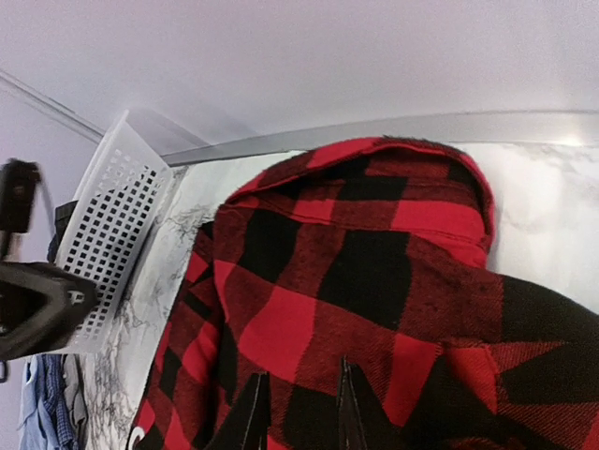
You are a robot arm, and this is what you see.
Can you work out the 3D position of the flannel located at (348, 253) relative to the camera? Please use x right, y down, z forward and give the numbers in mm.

25, 13, 137

